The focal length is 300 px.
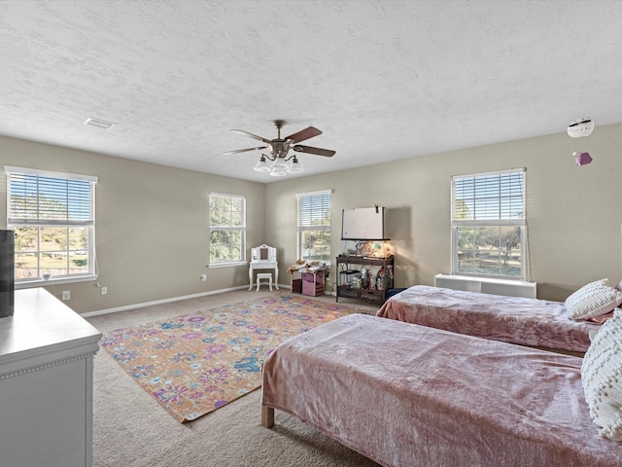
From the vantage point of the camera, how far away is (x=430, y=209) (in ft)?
16.4

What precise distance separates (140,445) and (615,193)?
532 cm

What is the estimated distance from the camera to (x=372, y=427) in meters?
1.56

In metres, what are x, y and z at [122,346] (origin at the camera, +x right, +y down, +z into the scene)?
(-2.19, 1.32, 3.49)

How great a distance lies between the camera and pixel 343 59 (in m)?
2.27

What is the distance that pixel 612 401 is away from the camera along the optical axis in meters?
1.19

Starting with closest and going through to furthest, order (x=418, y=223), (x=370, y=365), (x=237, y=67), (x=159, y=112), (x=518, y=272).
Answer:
(x=370, y=365) < (x=237, y=67) < (x=159, y=112) < (x=518, y=272) < (x=418, y=223)

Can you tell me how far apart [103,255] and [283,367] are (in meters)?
4.31

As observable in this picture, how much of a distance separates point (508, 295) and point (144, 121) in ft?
16.9

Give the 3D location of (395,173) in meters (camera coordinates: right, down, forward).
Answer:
(1.51, -1.08, 5.41)

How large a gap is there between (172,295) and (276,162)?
392cm

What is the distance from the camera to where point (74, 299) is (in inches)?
180

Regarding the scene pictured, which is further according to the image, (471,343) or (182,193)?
(182,193)

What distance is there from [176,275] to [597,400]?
5.94m

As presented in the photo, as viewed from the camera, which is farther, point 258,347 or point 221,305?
point 221,305

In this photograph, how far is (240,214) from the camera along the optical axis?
278 inches

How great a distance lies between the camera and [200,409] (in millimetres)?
2299

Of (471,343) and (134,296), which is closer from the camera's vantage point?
(471,343)

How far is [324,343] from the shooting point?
2.08 metres

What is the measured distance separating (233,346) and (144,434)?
1501 millimetres

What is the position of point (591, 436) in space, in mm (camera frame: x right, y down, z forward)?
(1087, 785, 1163)

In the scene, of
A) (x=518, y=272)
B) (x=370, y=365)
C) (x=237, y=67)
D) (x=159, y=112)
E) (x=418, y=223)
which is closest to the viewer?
(x=370, y=365)

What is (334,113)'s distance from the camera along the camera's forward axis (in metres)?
3.25
